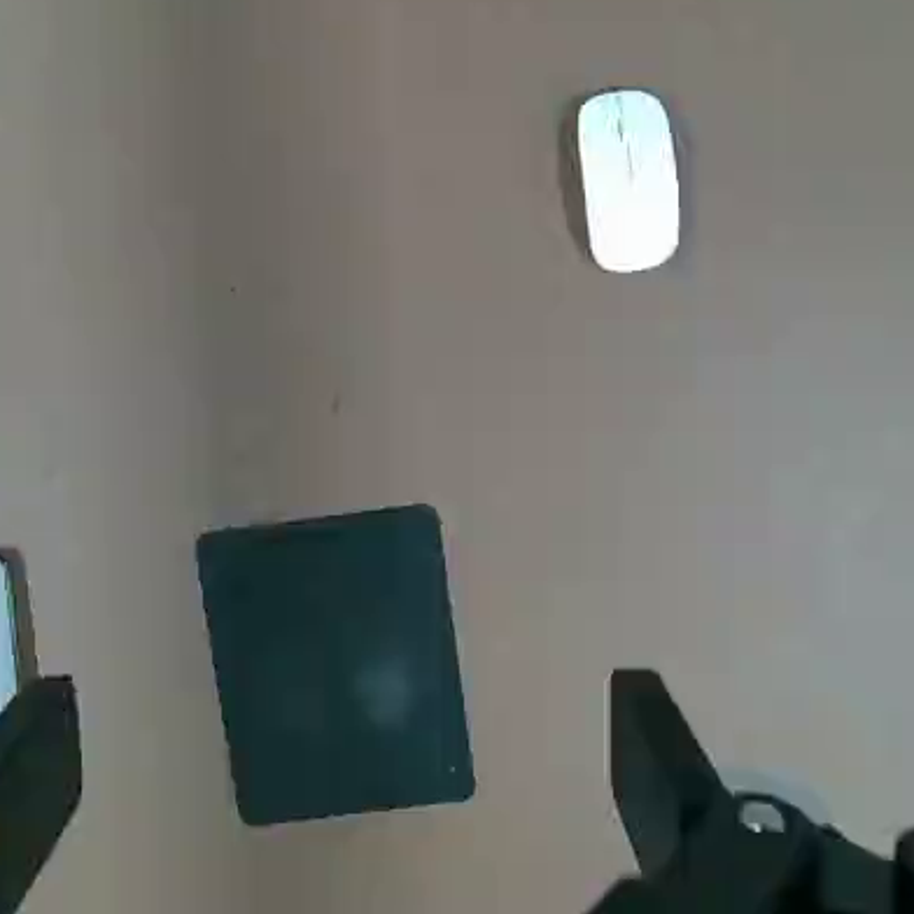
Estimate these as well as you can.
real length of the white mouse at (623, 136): 11.1 cm.
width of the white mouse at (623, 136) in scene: 5.7 cm.
